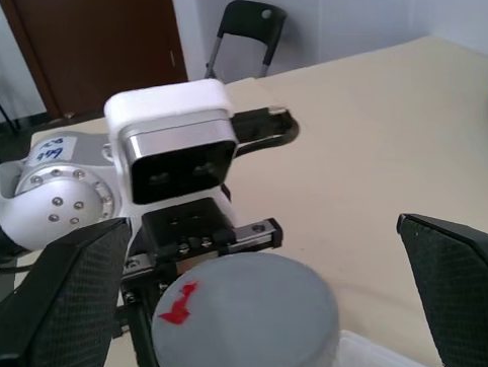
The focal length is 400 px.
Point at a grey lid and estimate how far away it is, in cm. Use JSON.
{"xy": [255, 341], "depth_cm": 9.9}
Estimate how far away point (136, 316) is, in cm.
15.8
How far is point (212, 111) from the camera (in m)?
0.16
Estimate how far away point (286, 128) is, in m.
0.19
